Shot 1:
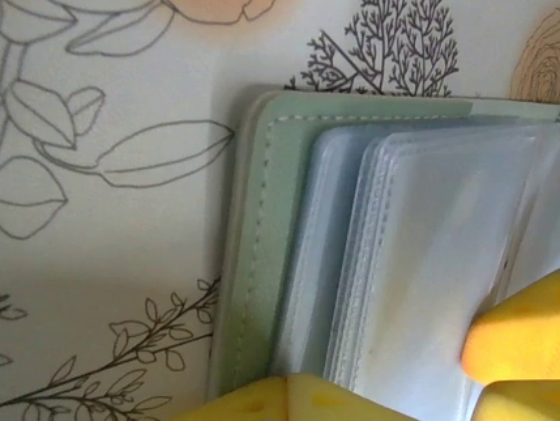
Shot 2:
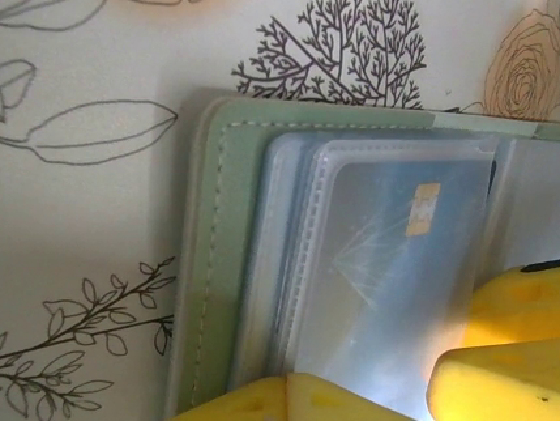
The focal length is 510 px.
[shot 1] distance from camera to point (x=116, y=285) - 7 centimeters
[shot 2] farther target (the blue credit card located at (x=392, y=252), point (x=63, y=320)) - The blue credit card located at (x=392, y=252)
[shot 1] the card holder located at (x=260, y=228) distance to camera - 8 centimeters
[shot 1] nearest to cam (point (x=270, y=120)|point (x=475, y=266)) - Point (x=270, y=120)
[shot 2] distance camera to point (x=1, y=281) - 7 centimeters
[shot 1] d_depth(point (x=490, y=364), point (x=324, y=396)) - 5 centimeters
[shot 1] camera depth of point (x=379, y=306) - 9 centimeters
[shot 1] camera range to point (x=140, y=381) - 8 centimeters
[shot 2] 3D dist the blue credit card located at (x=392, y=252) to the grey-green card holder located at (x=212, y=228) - 4 centimeters
